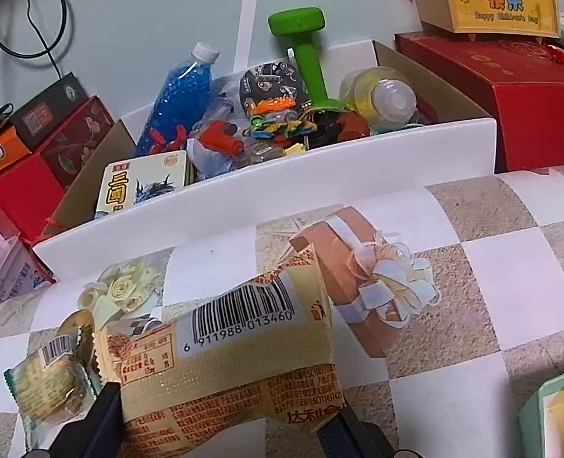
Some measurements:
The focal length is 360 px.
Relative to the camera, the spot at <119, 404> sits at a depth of 8.7 centimetres.
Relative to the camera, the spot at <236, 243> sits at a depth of 23.0 centimetres.
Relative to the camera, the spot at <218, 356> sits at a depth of 9.1 centimetres.
